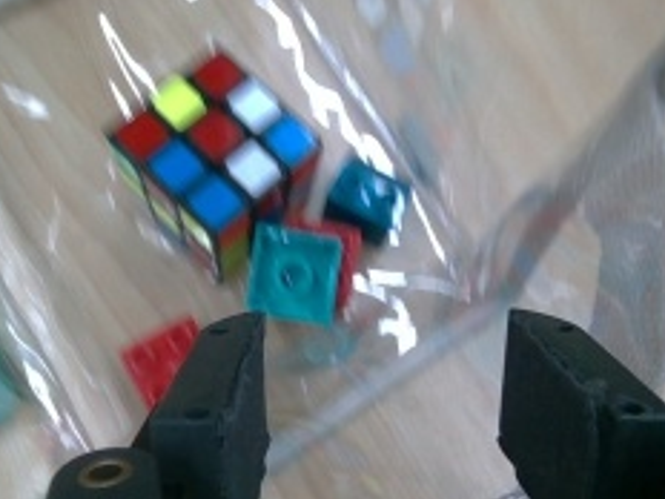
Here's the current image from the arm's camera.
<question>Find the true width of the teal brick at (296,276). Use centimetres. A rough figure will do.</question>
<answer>3 centimetres</answer>
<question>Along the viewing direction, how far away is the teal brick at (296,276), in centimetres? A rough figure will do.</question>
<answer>24 centimetres</answer>
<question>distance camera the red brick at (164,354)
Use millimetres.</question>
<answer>240 millimetres</answer>
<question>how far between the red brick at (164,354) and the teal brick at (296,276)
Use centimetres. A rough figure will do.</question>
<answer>6 centimetres</answer>
